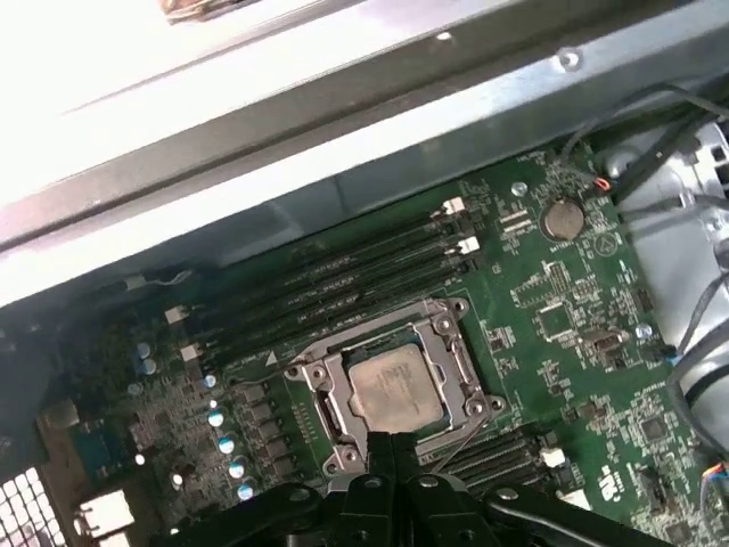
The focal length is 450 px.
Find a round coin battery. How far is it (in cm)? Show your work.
Position in the image: (560, 218)
Endpoints: (542, 219), (584, 219)
Size in the image = 584 - 542 = 42 px
Physical size ~ 2.2 cm
Depth = focal length * physical size / size in the image = 450 * 2.2 / 42 = 23.6 cm
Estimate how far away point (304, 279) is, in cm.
23.6
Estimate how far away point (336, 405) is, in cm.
23.2
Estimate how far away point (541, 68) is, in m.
0.088
